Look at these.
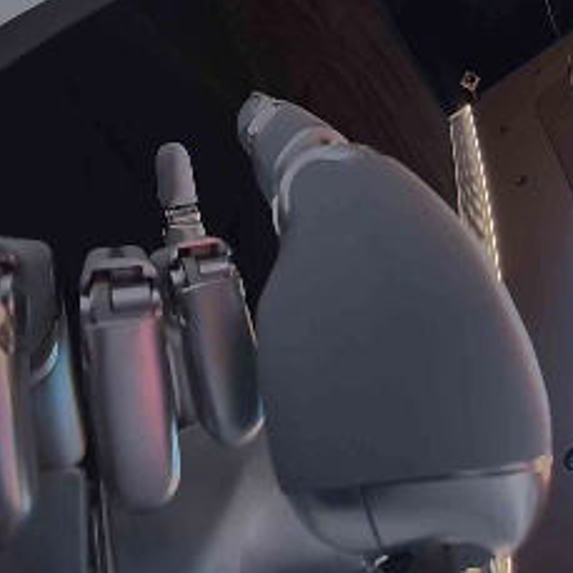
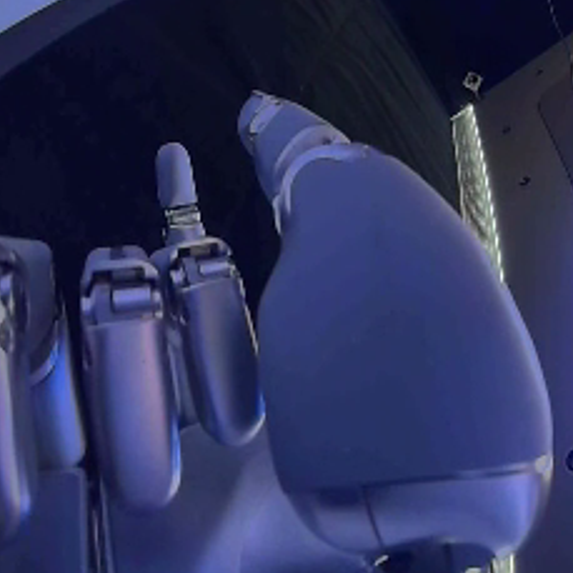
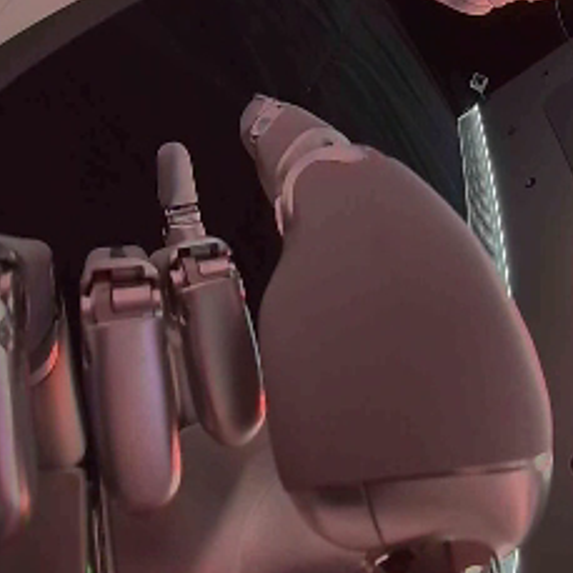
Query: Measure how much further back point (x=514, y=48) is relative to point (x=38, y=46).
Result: 183 cm
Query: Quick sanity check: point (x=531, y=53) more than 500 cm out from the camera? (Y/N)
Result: N
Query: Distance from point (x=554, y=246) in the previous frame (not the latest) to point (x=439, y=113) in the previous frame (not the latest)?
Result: 148 cm
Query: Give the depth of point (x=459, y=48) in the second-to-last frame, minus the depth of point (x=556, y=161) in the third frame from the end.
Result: 69 cm
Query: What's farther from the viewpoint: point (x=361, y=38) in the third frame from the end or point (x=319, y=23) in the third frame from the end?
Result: Point (x=361, y=38) in the third frame from the end
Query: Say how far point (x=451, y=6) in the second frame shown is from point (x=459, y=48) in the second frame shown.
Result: 29 cm
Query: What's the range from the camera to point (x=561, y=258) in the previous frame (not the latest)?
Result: 131 cm
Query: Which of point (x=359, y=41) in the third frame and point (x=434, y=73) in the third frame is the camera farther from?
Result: Point (x=434, y=73) in the third frame
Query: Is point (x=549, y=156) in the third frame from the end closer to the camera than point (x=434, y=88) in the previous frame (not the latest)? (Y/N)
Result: Y
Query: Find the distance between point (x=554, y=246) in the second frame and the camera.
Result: 137 cm
